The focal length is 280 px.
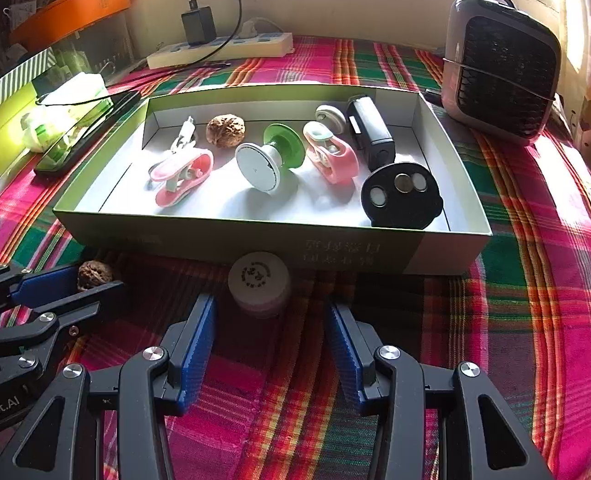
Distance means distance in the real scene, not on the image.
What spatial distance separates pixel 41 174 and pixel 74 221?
0.181 meters

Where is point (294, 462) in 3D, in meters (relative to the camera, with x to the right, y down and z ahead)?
(0.002, 0.091, 0.089)

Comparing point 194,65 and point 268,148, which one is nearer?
point 268,148

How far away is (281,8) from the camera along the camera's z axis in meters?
0.393

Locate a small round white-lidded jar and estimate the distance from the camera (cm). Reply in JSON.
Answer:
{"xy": [259, 285], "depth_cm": 11.9}

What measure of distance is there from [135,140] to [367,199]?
0.196 metres

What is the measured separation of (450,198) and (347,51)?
354mm

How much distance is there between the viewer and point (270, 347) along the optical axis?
121 millimetres

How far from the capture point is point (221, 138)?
0.195 meters

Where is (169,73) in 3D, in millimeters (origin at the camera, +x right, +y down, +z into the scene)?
(-193, -263, 357)

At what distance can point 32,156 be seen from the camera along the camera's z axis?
256 millimetres

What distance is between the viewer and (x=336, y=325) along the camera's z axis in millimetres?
100

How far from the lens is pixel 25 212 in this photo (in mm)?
186

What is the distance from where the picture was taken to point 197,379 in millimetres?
81

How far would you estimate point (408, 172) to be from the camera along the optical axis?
0.144 metres

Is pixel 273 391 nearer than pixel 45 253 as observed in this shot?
Yes

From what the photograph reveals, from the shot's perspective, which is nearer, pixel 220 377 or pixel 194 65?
pixel 220 377

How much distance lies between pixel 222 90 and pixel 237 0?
1.223ft
